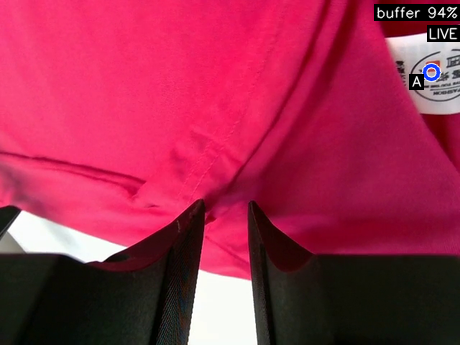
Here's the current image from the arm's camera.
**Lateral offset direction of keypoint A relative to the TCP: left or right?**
right

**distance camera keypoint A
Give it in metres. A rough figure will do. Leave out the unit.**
0.09

